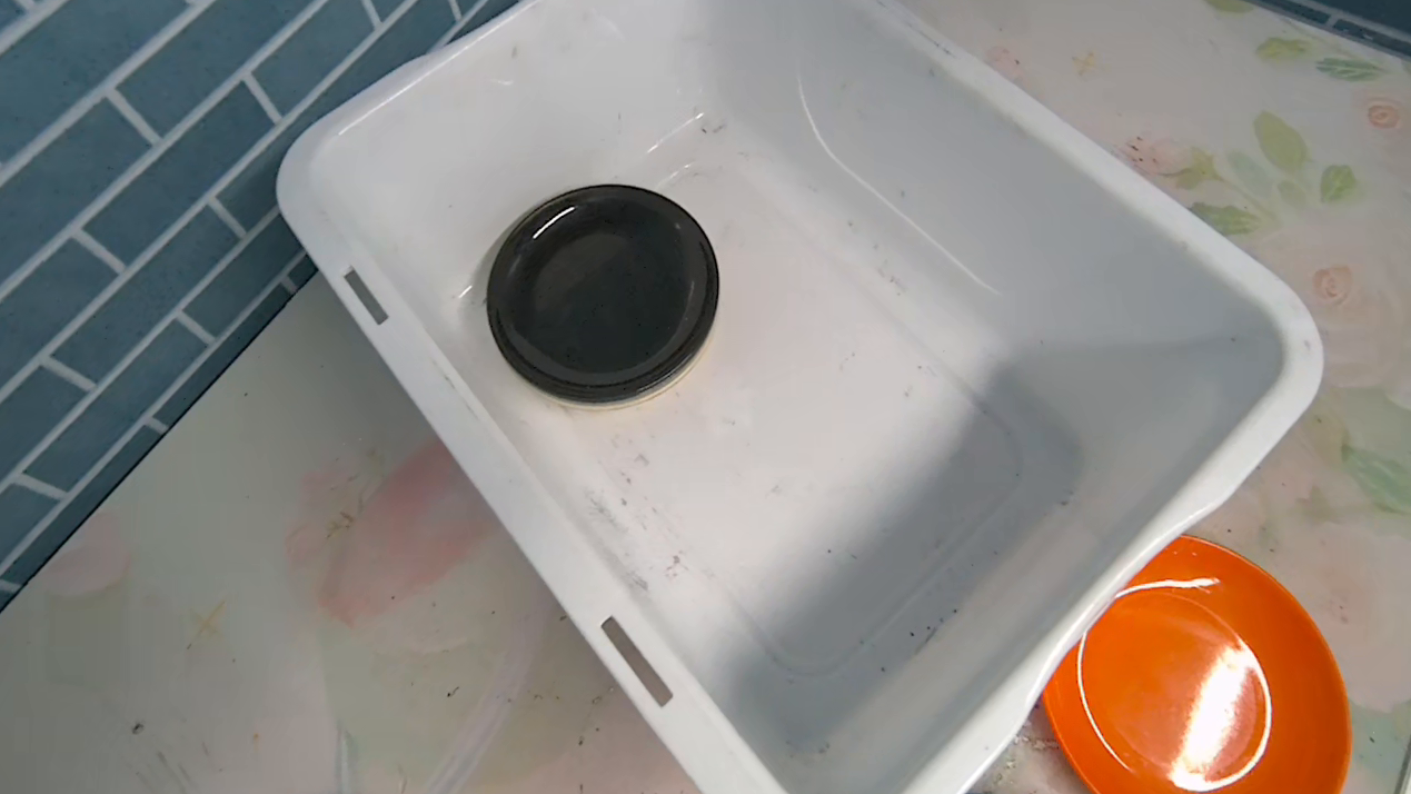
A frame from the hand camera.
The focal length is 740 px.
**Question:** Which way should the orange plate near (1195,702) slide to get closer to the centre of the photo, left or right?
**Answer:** left

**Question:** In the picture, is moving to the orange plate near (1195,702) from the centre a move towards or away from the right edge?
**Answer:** towards

